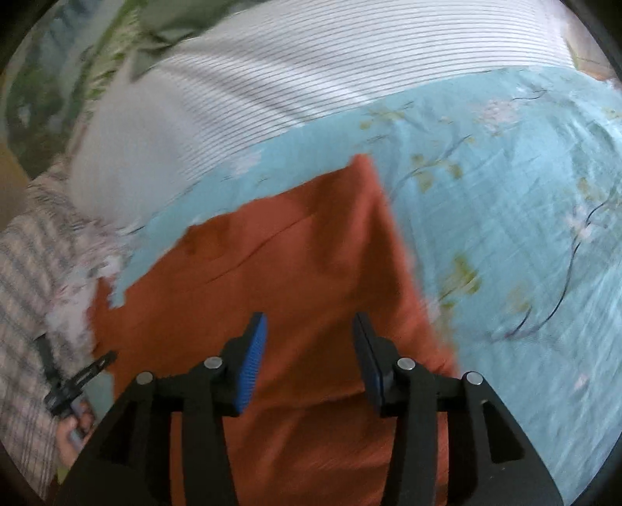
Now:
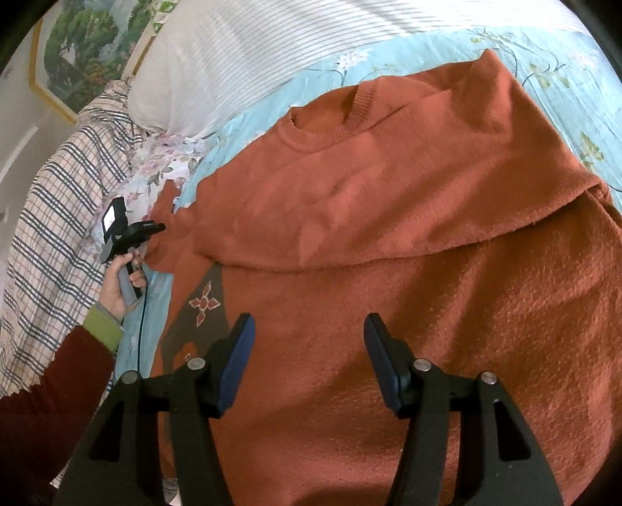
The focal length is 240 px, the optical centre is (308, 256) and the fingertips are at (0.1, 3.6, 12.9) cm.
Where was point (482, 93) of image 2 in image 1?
[335, 226]
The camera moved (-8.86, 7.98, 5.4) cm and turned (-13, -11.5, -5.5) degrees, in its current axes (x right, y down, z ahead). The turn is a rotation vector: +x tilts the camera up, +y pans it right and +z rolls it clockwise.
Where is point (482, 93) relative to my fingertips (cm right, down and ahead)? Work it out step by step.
In image 1: (335, 226)
Lens distortion: too large to triangulate
Estimated depth ~ 13.4 cm
Right of the camera ~ 15.8 cm
Down from the camera ~ -14.8 cm
Offset = (right, down, depth) - fingertips = (15.8, -14.8, 13.4) - (0.1, 3.6, 12.9) = (15.7, -18.4, 0.5) cm
Between the fingers? no
